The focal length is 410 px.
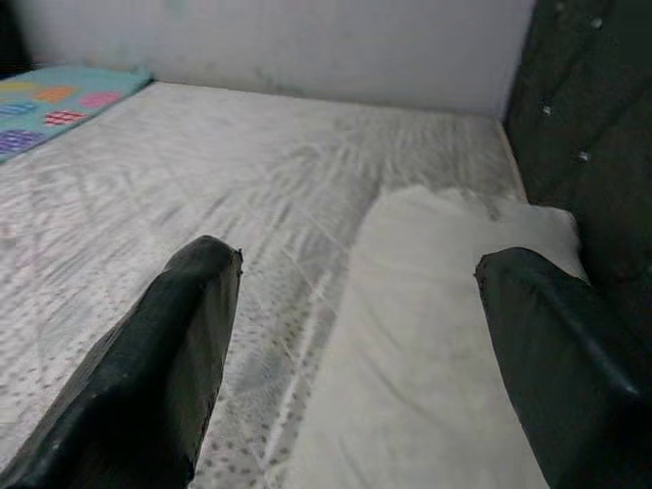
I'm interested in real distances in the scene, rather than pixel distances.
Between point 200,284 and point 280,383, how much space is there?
1.567 ft

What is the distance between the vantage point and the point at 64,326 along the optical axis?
578 mm

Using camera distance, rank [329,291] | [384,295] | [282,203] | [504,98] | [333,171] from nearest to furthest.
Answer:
[384,295] → [329,291] → [282,203] → [333,171] → [504,98]

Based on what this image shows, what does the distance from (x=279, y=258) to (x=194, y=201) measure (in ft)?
0.845

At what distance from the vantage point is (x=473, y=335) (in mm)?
384

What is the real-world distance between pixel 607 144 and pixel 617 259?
0.570 feet

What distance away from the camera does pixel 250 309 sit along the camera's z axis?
616mm

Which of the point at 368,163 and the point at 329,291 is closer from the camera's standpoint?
the point at 329,291

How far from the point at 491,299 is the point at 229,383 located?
0.474 metres

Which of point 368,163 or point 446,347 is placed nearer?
point 446,347

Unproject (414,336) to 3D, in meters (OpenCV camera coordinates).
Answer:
(0.082, 0.088, 0.387)

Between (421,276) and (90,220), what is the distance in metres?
0.650

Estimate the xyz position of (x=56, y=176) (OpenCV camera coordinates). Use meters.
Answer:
(-0.596, -0.147, 0.916)

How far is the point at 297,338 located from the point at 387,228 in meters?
0.200

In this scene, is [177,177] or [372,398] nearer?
[372,398]

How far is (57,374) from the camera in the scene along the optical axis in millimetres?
519

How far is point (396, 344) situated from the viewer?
15.02 inches

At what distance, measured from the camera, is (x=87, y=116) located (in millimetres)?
1194

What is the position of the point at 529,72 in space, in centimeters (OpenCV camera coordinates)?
(49.9, -41.8, 101.5)

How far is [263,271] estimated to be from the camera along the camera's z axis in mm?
684

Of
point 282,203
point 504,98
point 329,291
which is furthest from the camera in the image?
point 504,98

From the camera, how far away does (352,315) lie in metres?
0.450

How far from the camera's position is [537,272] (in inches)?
3.24
